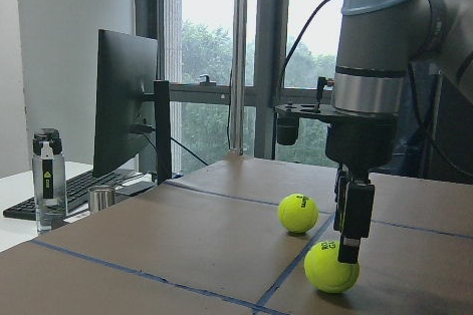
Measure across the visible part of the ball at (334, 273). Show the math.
Physical size ≈ 6.6 cm
Edge pixels: (310, 248), (348, 288)
Size in the image = √((348 - 310)² + (288 - 248)²) = 55 px
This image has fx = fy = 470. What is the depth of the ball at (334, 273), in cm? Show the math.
Depth = focal length · physical size / size in the image = 470 · 6.6 / 55 = 56.4 cm
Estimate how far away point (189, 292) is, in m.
0.60
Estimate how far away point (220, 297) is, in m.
0.59
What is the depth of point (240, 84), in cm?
134.7
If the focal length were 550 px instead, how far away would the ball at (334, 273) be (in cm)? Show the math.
Depth = focal length · physical size / size in the image = 550 · 6.6 / 55 = 66.0 cm
